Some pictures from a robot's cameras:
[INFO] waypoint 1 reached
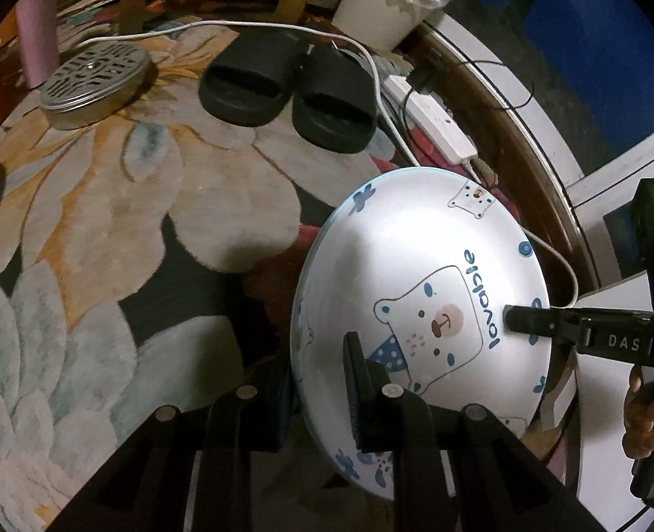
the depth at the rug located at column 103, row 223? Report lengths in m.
0.154
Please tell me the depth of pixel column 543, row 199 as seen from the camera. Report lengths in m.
0.395
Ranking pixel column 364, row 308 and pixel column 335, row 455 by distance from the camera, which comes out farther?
pixel column 364, row 308
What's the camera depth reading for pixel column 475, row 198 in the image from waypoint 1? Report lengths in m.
0.154
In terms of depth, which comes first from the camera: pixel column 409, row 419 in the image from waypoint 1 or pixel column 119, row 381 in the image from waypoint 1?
pixel column 409, row 419 in the image from waypoint 1
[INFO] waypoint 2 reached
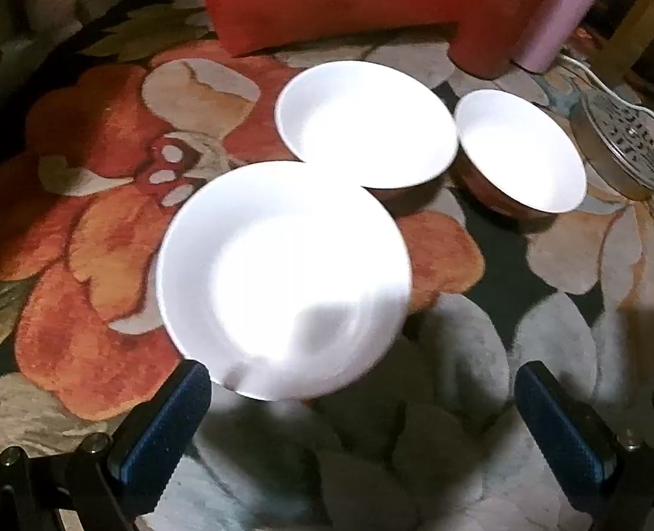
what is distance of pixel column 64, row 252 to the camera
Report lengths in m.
0.197
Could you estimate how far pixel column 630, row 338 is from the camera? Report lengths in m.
0.222
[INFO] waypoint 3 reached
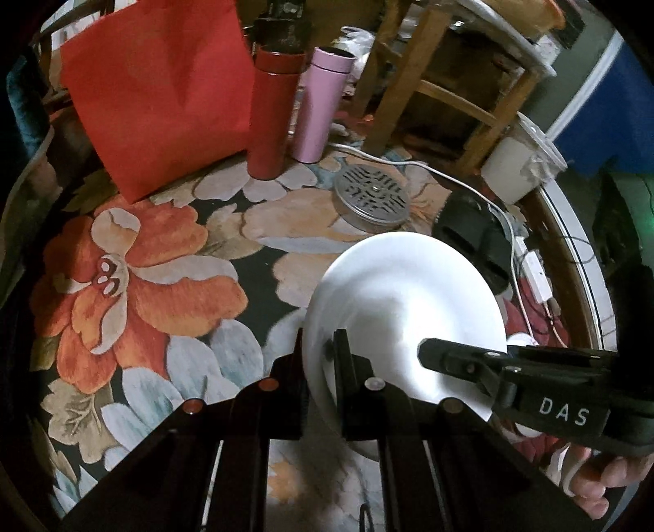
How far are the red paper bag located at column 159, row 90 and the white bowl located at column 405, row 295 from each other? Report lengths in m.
0.335
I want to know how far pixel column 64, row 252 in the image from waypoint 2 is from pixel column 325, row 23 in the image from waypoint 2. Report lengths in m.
0.273
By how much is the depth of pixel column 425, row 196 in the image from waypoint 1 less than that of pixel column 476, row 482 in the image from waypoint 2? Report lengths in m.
0.027
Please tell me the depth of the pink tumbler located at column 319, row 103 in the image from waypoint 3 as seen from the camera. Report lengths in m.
0.327
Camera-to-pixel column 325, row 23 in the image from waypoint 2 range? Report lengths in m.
0.269
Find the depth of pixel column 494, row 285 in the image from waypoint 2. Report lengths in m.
0.226
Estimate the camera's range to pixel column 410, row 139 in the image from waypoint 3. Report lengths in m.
0.604
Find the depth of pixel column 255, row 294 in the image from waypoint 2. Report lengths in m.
0.187
